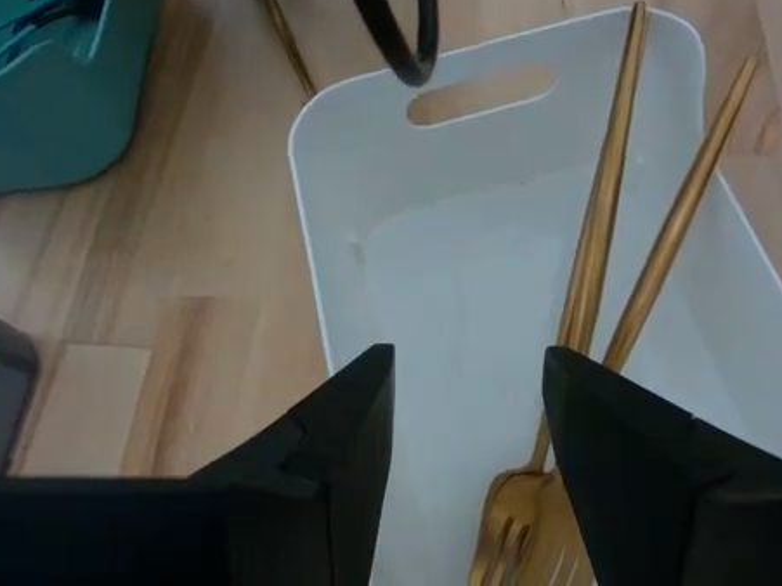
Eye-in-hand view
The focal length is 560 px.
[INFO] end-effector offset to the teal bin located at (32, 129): left 0.181 m, up 0.034 m, forward 0.151 m
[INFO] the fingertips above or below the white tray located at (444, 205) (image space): below
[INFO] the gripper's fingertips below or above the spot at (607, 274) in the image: below
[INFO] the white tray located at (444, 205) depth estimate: 0.255 m
